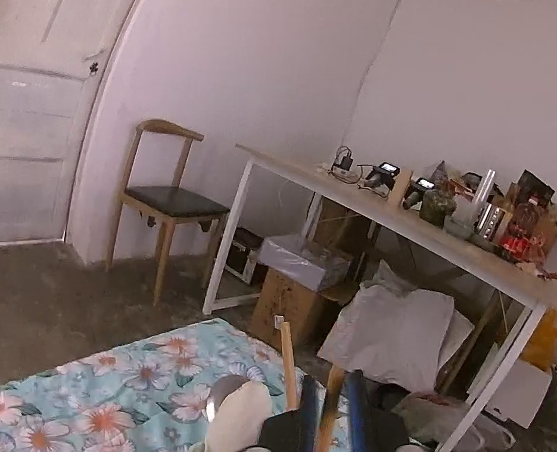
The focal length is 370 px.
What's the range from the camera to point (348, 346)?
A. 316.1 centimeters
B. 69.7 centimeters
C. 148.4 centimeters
C
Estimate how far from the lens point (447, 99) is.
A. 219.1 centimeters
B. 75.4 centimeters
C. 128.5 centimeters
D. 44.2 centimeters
A
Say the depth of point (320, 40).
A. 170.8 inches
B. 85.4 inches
B
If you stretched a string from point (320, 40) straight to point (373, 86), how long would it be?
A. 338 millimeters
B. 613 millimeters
B
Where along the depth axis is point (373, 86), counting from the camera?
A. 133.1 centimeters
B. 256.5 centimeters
B
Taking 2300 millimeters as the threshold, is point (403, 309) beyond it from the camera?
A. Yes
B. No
B
